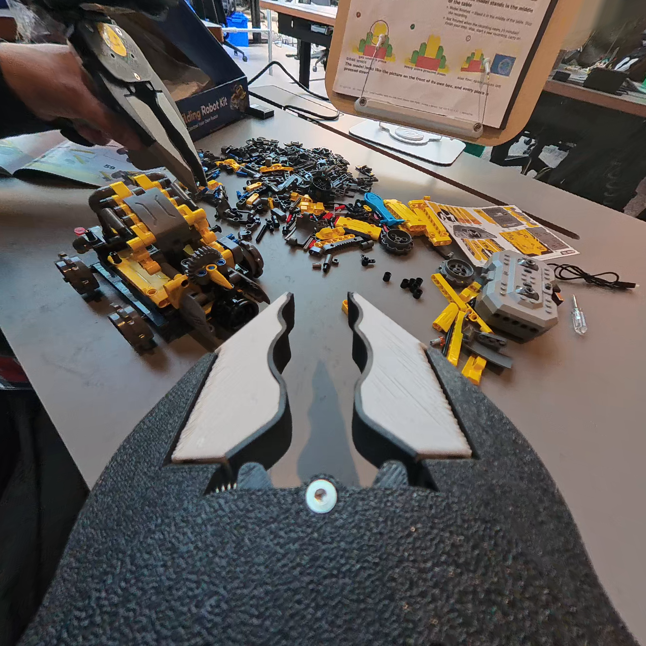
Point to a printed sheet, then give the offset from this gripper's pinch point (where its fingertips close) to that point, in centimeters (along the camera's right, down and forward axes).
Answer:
[437,70], offset (18.2, -38.8, 27.8)

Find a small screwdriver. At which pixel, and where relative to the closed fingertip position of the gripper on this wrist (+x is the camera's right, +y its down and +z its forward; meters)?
(578, 318), offset (0.267, 0.009, 0.130)

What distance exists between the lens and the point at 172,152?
307 millimetres

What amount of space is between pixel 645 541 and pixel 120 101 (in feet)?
1.774

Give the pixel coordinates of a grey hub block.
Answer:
(517, 293)

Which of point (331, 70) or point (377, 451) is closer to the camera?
point (377, 451)

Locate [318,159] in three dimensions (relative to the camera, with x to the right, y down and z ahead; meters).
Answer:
(-0.007, -0.270, 0.447)

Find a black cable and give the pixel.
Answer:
(590,276)

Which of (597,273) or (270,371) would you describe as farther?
(597,273)

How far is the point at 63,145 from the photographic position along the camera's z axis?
37.8 centimetres

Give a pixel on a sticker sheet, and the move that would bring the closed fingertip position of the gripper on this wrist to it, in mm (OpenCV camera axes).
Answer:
(500,230), offset (254, -118, 235)

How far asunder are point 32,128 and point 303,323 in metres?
0.363

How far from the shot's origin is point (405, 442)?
66mm

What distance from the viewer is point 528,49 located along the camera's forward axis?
0.406 m

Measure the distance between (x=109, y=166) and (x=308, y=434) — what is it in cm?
44.6

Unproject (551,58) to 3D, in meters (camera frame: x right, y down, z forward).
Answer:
(0.343, -0.397, 0.406)

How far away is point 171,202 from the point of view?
0.629 feet

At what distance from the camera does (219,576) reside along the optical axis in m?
0.042

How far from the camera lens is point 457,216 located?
38.6cm

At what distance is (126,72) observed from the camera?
0.272 m

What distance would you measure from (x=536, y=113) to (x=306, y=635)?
186.9cm

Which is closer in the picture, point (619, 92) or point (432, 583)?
point (432, 583)
